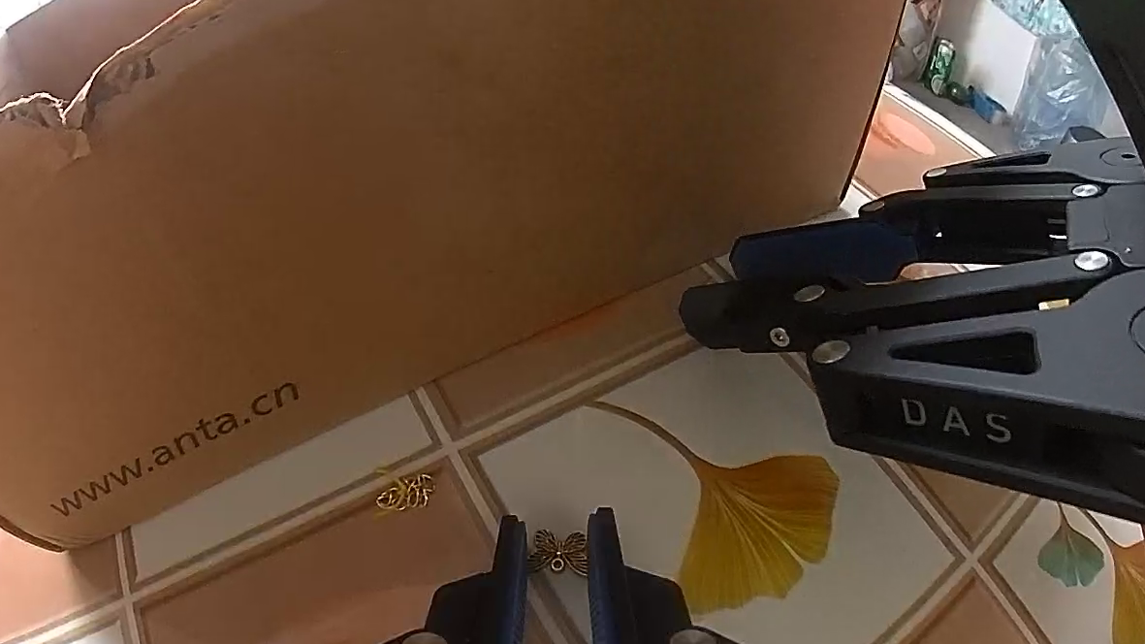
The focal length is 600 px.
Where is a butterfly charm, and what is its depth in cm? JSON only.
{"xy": [410, 494], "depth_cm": 13.8}
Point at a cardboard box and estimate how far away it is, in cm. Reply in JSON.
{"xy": [366, 166], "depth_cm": 9.9}
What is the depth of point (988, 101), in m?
1.26
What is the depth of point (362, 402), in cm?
14.7
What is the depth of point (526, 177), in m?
0.12
